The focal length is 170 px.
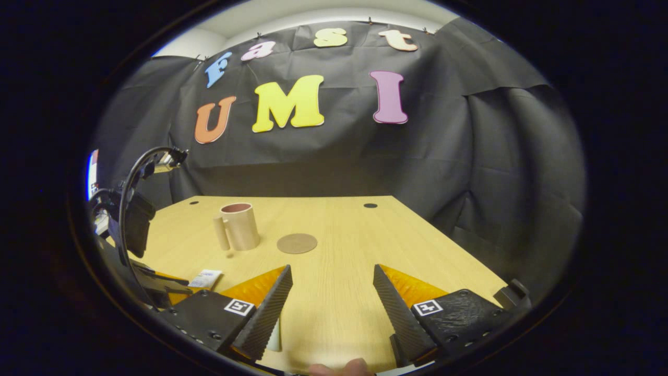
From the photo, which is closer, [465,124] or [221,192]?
[465,124]

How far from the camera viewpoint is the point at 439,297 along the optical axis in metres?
0.064

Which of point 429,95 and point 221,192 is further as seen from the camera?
point 221,192

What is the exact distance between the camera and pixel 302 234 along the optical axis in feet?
1.251

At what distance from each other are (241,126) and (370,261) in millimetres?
853

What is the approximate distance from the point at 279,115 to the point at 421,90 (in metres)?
0.687

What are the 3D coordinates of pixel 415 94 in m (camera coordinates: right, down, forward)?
(0.367, -0.509, 0.573)

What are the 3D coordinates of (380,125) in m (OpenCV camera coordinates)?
(0.188, -0.322, 0.628)

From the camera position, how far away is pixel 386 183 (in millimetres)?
698

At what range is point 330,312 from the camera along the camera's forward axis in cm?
15.4

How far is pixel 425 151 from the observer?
2.075ft

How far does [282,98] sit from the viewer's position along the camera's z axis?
2.159ft

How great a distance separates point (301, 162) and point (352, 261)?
545 millimetres

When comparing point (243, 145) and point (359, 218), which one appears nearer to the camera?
point (359, 218)

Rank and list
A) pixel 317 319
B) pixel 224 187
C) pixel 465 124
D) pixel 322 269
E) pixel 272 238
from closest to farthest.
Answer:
pixel 317 319
pixel 322 269
pixel 272 238
pixel 465 124
pixel 224 187

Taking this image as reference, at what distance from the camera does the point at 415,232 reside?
1.170ft

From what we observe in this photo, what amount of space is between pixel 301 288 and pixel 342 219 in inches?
11.52

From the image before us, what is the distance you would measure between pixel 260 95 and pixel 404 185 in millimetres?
869

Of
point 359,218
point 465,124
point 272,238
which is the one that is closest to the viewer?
point 272,238

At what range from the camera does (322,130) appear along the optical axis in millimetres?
660

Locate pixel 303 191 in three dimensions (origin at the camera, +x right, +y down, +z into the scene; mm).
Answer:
(-140, -8, 739)

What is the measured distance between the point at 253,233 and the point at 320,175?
0.455m

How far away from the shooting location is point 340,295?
18.4cm
